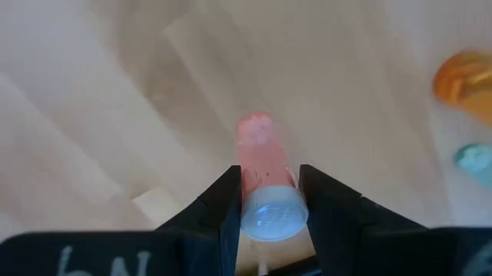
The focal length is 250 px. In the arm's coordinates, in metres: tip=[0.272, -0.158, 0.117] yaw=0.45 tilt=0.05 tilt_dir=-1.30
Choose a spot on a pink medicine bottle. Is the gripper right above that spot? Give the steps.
Pink medicine bottle: pixel (260, 153)
Spot straight below the gripper: (269, 178)
Error right in the picture: about -0.004 m
Error up in the picture: about 0.010 m
Picture right, in the arm's axes = (cos(yaw), sin(yaw)) = (cos(0.45), sin(0.45)) = (0.900, 0.435)
Picture up, in the arm's axes = (-sin(yaw), cos(yaw)) = (-0.435, 0.900)
Move = error right * picture right + error up * picture up = -0.004 * (0.900, 0.435) + 0.010 * (-0.435, 0.900) = (-0.008, 0.007) m
Target = tip + move = (0.272, -0.158) + (-0.008, 0.007) = (0.264, -0.151) m
Distance to move = sqrt((-0.008)^2 + 0.007^2) = 0.011 m
Lined up (within 0.02 m)? 0.011 < 0.02, so yes
